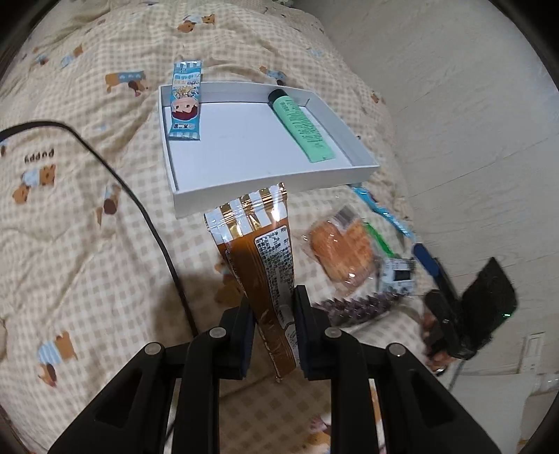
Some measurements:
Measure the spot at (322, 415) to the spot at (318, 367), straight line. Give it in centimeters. Approximately 10.5cm.
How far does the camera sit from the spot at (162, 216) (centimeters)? 17.8cm from the camera.
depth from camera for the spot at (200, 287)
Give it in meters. Roughly 0.161m.
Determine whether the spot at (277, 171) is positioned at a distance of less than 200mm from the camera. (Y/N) N
